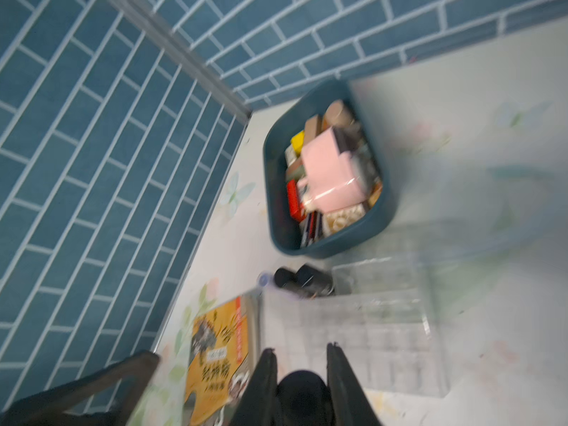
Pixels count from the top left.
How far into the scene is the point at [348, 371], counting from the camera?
75mm.
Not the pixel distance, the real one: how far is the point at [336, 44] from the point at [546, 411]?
496mm.
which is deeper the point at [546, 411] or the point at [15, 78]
The point at [15, 78].
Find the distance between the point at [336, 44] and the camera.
424mm.
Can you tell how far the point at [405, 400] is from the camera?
210mm.
